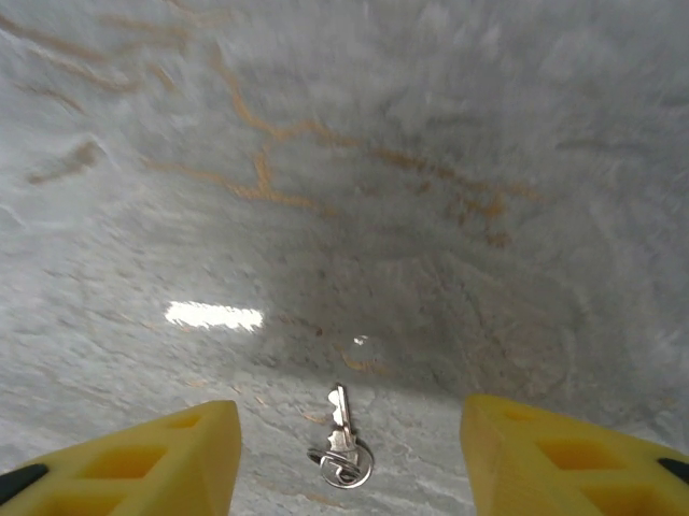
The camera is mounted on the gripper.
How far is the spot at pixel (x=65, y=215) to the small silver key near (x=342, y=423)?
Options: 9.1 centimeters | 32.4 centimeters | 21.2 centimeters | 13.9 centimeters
9.1 centimeters
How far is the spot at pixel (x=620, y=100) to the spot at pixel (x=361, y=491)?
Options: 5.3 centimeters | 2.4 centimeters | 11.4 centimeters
11.4 centimeters
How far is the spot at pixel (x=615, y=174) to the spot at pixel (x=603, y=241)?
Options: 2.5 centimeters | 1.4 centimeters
1.4 centimeters
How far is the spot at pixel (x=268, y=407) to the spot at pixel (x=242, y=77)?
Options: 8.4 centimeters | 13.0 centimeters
8.4 centimeters
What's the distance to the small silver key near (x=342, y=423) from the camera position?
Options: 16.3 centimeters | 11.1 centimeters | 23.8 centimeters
11.1 centimeters
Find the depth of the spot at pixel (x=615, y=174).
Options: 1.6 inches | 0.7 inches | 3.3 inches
3.3 inches
